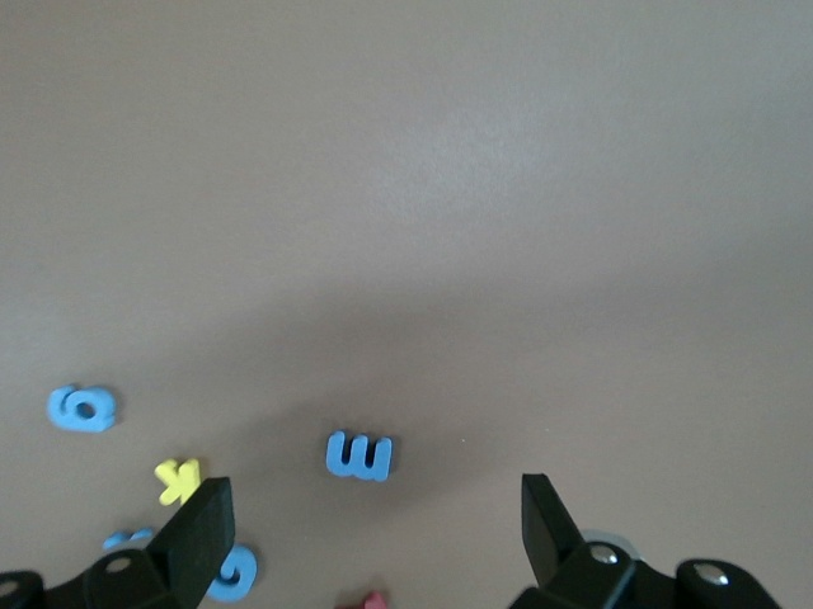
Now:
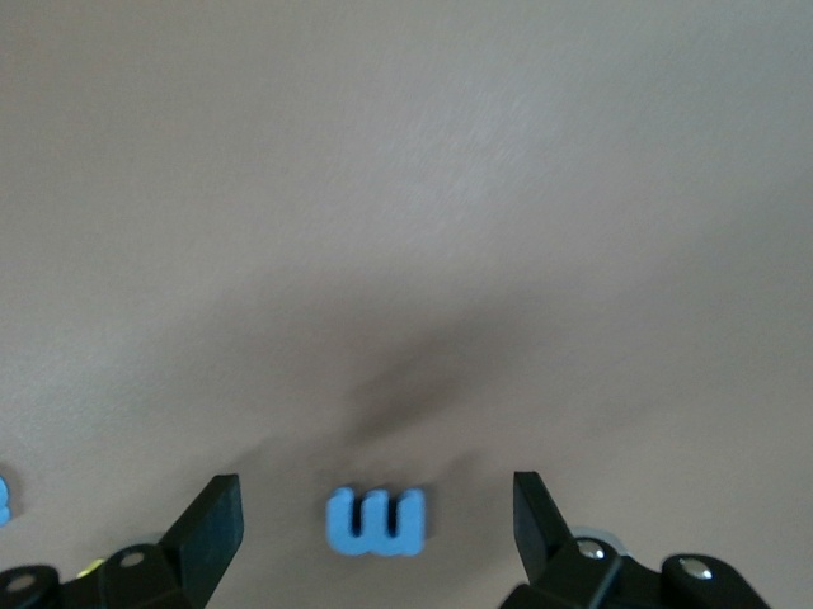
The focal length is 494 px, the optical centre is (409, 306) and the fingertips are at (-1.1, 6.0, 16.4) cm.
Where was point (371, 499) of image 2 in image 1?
[357, 440]
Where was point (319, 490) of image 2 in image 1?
[322, 431]
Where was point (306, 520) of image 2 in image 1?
[313, 449]
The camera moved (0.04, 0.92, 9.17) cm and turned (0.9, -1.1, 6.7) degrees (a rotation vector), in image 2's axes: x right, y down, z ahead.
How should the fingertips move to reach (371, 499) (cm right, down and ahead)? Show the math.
In image 1: (357, 440)
Lens distortion: small
Corrected for the turn = (357, 440) rotated by (-0.9, 1.1, -6.7) degrees = (383, 453)
Shift in y = 453 - 499 = -46 px
Pixels from centre = 453 - 306 = 147 px
Depth = (focal length * move down - pixels from centre * move ahead) / shift = (494 * 0.92 - 147 * 9.17) / (-46) = (454.48 - 1347.99) / (-46) = -893.51 / (-46) = 19.4 cm
Right of the camera = (x - centre x) * depth / focal length = (371 - 409) * 19.4 / 494 = -1.5 cm
Down from the camera = (y - centre y) * depth / focal length = (499 - 306) * 19.4 / 494 = 7.6 cm
From the fingertips = (right, down, depth) - fingertips = (-1.5, 7.6, 19.4) - (-1.1, 6.0, 16.4) = (-0.4, 1.6, 3.0) cm
Between the fingers? no
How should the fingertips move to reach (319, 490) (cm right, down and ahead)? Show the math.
In image 1: (322, 431)
Lens distortion: small
Corrected for the turn = (322, 431) rotated by (-0.9, 1.1, -6.7) degrees = (347, 448)
Shift in y = 448 - 490 = -42 px
Pixels from centre = 448 - 306 = 142 px
Depth = (focal length * move down - pixels from centre * move ahead) / shift = (494 * 0.92 - 142 * 9.17) / (-42) = (454.48 - 1302.14) / (-42) = -847.66 / (-42) = 20.2 cm
Right of the camera = (x - centre x) * depth / focal length = (319 - 409) * 20.2 / 494 = -3.7 cm
Down from the camera = (y - centre y) * depth / focal length = (490 - 306) * 20.2 / 494 = 7.5 cm
From the fingertips = (right, down, depth) - fingertips = (-3.7, 7.5, 20.2) - (-1.1, 6.0, 16.4) = (-2.6, 1.5, 3.8) cm
Between the fingers? no
